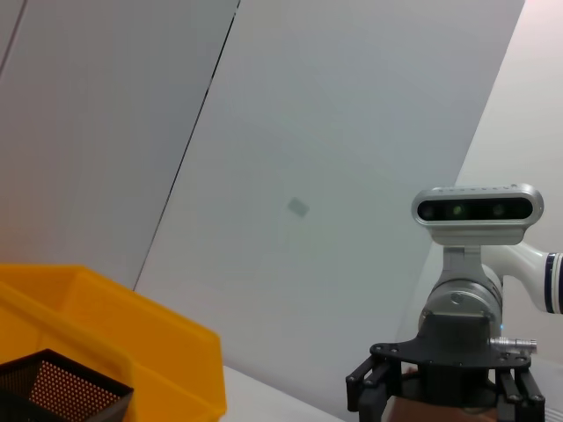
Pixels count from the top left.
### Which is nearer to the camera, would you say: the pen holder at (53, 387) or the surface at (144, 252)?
the pen holder at (53, 387)

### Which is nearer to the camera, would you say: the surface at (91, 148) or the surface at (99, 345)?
the surface at (99, 345)

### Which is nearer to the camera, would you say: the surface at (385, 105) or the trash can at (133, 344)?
the trash can at (133, 344)

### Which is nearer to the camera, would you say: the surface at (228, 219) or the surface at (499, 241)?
the surface at (499, 241)

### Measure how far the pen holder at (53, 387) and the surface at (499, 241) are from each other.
13.7in

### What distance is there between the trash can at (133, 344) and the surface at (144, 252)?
13.0in

